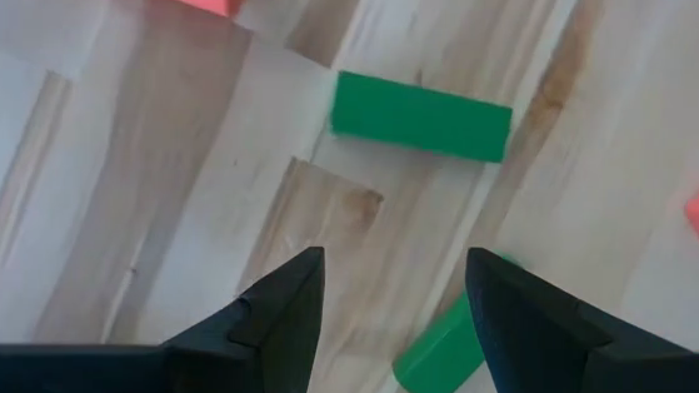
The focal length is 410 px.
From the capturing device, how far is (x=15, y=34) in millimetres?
160

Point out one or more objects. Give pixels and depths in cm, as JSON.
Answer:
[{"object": "green bar", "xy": [420, 118], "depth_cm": 16.3}]

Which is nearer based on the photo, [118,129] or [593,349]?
[593,349]

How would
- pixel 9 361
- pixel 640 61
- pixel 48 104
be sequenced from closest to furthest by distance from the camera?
pixel 9 361, pixel 48 104, pixel 640 61

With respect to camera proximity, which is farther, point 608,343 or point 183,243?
point 183,243

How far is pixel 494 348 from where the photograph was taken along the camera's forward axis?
0.088m

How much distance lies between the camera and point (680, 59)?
186 mm

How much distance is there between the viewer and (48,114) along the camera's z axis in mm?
164

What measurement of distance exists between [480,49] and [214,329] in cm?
16.3

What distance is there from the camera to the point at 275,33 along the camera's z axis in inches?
6.62

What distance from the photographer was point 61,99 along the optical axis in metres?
0.164

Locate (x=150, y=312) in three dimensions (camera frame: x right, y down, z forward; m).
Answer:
(-0.085, 0.050, 0.177)

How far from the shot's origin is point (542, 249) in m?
0.191

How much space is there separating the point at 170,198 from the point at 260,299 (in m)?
0.116

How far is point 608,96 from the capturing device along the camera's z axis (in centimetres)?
18.5

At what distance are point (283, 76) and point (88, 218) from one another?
3.91 inches

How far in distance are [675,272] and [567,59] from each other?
12.4 cm

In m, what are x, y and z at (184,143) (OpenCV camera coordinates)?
(-0.068, -0.022, 0.170)
